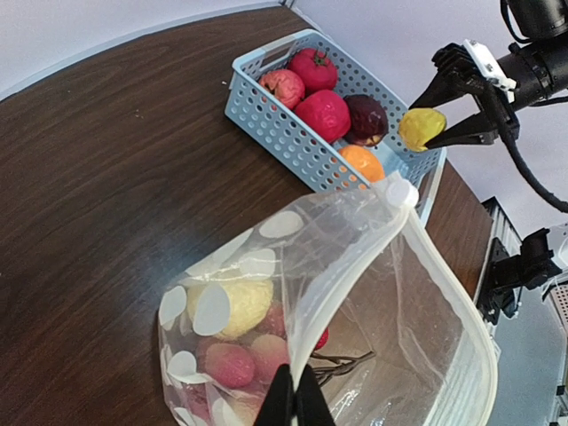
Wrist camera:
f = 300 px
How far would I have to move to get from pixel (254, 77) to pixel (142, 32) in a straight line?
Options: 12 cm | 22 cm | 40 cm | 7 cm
22 cm
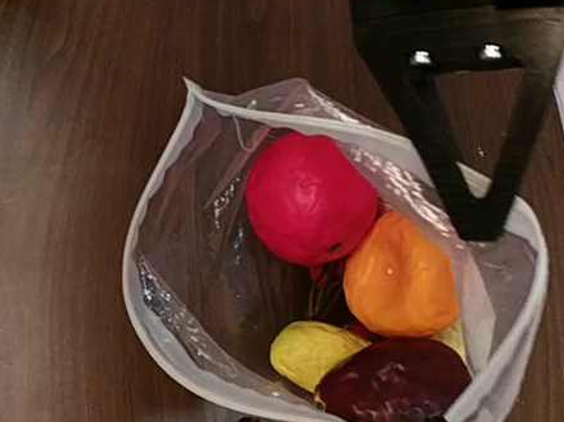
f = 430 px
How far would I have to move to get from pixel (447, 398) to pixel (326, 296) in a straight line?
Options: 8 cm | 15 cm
15 cm
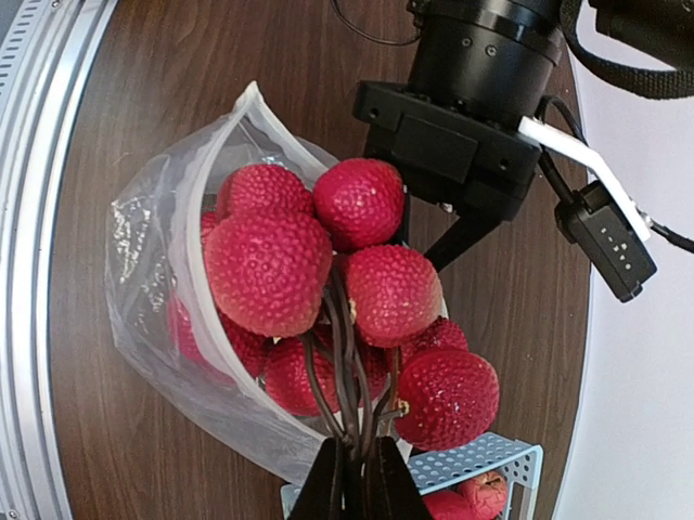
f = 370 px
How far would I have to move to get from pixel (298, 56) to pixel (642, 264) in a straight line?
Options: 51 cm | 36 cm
36 cm
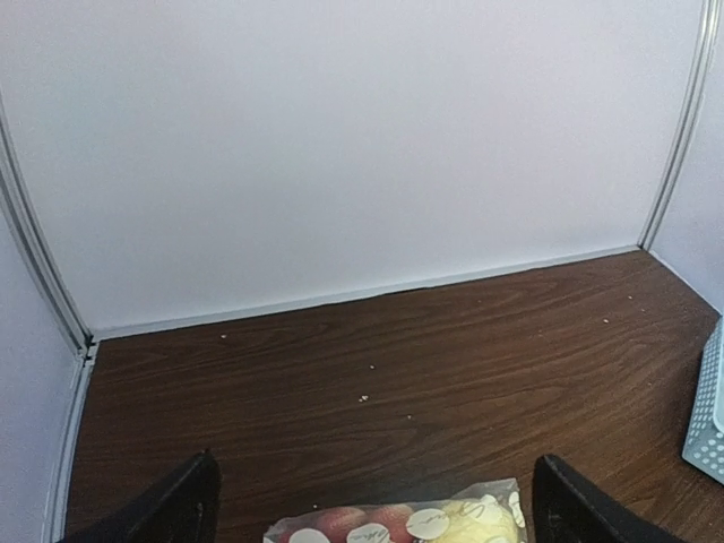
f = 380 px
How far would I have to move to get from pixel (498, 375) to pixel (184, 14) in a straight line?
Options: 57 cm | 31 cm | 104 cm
57 cm
